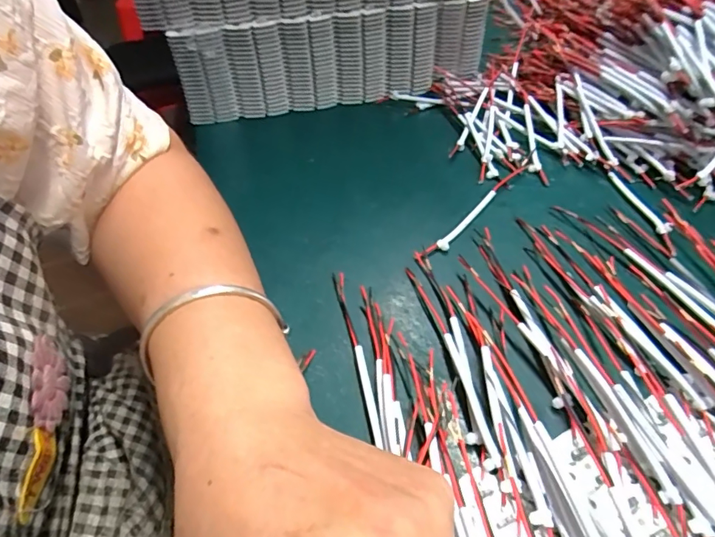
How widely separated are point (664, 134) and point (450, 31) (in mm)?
223

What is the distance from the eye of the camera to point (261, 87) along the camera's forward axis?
45.2cm

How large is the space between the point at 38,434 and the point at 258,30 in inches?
14.35

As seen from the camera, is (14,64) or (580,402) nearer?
(14,64)

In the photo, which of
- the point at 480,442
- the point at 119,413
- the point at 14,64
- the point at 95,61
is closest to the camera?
the point at 14,64

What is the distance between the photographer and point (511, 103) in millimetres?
430

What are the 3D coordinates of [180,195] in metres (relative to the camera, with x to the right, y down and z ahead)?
(-0.097, -0.040, 0.259)

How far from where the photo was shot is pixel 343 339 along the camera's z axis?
0.276 metres

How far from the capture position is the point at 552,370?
0.789 feet

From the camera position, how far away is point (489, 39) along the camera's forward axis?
58.0cm

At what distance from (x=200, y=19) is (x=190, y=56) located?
1.27 inches

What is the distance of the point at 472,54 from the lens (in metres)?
0.488

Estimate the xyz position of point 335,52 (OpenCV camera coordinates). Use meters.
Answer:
(-0.021, -0.206, 0.449)

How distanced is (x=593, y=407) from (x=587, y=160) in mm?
226

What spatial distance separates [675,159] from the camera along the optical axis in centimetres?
35.2

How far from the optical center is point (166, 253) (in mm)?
228

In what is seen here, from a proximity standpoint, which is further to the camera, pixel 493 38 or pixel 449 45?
pixel 493 38

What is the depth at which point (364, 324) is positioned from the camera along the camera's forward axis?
279mm

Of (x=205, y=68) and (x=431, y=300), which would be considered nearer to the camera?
(x=431, y=300)

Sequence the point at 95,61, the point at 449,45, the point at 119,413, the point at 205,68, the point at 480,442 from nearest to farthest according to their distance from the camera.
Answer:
the point at 480,442
the point at 95,61
the point at 119,413
the point at 205,68
the point at 449,45

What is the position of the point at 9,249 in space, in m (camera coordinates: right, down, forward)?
(-0.148, -0.008, 0.200)

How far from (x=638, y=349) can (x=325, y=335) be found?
16.9 cm

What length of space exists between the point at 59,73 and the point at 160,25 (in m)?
0.233
